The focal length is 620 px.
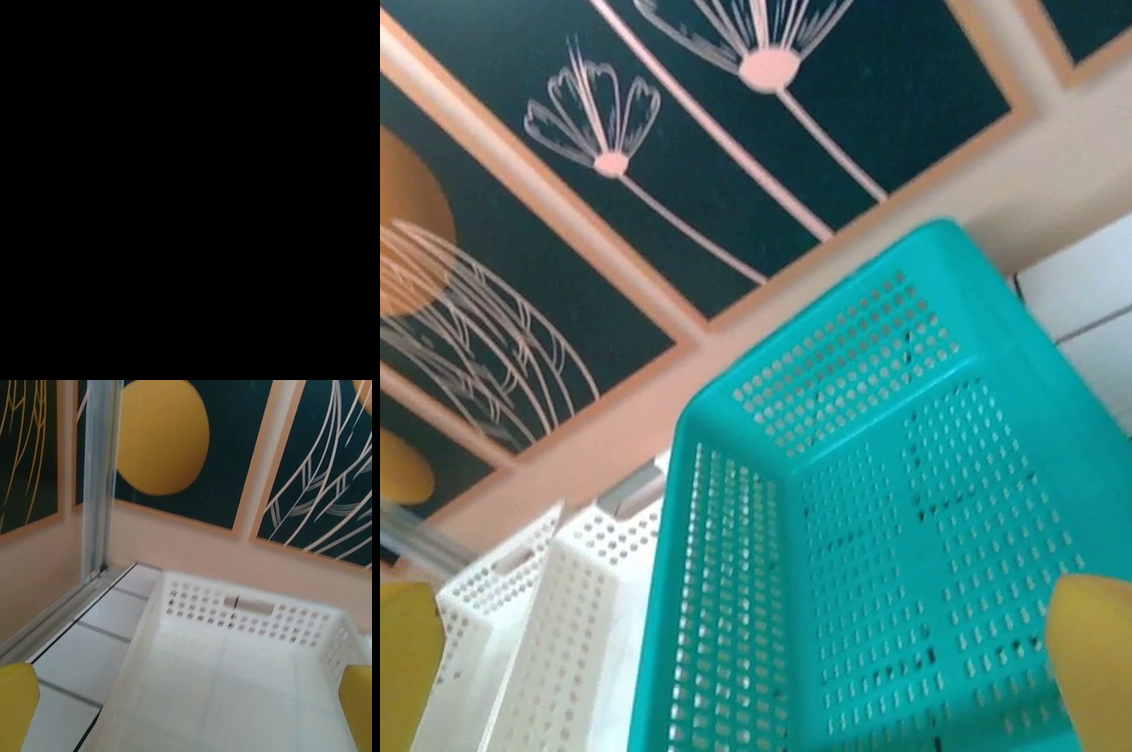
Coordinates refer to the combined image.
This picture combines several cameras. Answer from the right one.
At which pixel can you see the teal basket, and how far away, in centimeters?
(886,472), 45.5 centimeters

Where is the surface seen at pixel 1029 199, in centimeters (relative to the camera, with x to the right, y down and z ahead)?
(21.0, -13.6, 48.4)

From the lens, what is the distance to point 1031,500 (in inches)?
14.12

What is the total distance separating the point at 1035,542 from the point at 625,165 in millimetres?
406

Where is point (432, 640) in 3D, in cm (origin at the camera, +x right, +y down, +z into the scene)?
(-4.8, 3.9, 8.9)

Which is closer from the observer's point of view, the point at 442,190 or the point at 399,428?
the point at 442,190

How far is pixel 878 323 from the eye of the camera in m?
0.467

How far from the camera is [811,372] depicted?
490 millimetres

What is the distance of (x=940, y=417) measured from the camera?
17.98 inches

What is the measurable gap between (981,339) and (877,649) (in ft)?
0.741

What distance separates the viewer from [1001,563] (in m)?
0.346

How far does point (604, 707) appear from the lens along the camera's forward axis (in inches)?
19.70

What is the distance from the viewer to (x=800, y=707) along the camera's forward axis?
0.368 m

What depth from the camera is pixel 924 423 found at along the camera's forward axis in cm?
46.1

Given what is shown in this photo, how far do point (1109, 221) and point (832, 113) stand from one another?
0.229 m

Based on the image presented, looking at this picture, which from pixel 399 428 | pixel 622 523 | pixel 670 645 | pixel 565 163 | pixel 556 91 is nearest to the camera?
pixel 670 645

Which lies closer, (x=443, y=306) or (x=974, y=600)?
(x=974, y=600)

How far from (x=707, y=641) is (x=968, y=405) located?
239mm
